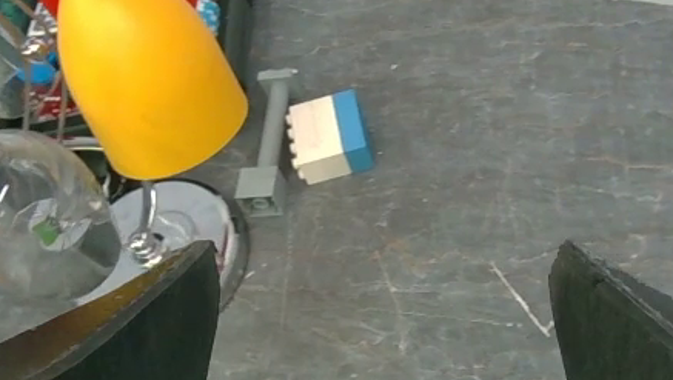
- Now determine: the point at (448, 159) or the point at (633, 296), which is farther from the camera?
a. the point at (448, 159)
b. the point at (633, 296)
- a. the point at (448, 159)
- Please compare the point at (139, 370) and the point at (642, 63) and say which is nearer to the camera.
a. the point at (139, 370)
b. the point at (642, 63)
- a. the point at (139, 370)
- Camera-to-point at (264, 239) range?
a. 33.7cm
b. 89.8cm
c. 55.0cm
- c. 55.0cm
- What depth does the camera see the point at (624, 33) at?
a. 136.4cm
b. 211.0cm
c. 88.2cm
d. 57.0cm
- d. 57.0cm
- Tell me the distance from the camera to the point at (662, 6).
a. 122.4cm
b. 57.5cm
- b. 57.5cm
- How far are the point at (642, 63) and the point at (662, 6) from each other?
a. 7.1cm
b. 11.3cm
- a. 7.1cm
